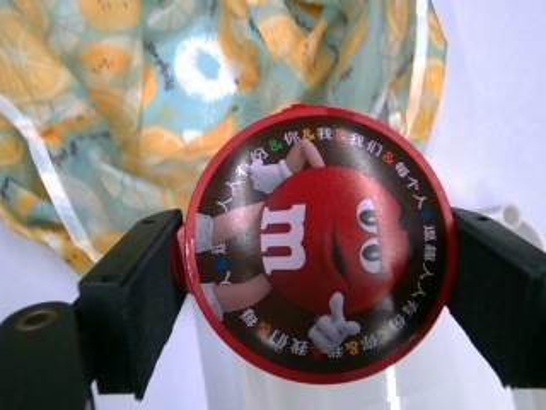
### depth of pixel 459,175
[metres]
Roughly 0.274m.

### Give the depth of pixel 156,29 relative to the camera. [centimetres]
I'd say 23.1cm.

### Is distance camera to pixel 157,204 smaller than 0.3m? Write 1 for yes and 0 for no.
1

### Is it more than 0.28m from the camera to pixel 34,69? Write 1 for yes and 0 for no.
0

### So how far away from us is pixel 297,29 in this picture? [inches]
It's about 9.9in away.

